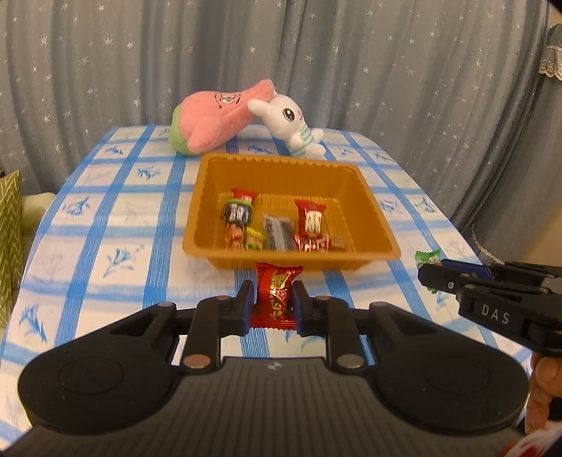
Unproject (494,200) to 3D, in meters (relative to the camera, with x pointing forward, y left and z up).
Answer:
(1.028, -1.180, 0.116)

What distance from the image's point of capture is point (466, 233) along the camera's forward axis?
1.245 meters

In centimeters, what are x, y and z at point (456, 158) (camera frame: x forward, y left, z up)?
(98.2, -85.2, 30.0)

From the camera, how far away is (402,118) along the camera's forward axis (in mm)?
828

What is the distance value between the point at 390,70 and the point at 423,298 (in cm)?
76.0

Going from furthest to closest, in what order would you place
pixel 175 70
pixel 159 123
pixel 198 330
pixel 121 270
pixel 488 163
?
1. pixel 488 163
2. pixel 159 123
3. pixel 175 70
4. pixel 121 270
5. pixel 198 330

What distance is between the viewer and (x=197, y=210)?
323mm

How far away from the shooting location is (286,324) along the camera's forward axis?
0.135m

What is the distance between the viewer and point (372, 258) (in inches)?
12.15

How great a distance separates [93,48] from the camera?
486mm

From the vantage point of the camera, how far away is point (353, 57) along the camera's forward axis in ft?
2.271

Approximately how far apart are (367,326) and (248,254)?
0.206 m

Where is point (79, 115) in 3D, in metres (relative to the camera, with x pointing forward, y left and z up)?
(0.615, 0.622, 0.340)

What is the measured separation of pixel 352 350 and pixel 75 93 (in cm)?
91.2

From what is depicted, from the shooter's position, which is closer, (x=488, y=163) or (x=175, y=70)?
(x=175, y=70)

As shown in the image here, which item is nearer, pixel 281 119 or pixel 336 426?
pixel 336 426

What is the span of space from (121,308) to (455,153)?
131.6cm

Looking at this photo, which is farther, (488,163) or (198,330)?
(488,163)

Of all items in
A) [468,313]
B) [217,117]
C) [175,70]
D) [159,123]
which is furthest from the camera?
[159,123]

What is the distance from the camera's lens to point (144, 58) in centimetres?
56.5

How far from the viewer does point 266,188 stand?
1.500 ft

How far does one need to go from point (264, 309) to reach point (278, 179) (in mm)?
336

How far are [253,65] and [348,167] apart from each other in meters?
0.405
